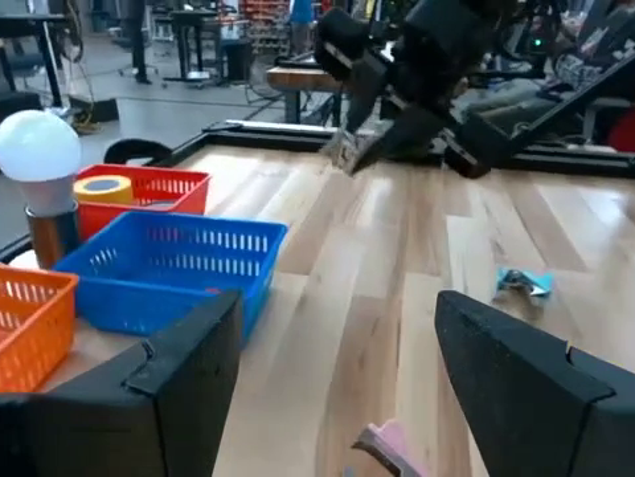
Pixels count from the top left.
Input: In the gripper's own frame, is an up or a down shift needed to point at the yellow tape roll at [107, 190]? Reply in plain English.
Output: Move down.
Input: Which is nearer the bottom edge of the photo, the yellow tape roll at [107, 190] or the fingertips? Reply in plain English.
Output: The fingertips are closer to the bottom edge than the yellow tape roll at [107, 190].
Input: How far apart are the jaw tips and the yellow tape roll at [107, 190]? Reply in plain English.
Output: 421 millimetres in a straight line.
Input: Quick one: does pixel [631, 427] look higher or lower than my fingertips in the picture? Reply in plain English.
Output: In the picture, pixel [631, 427] appears lower than the fingertips.
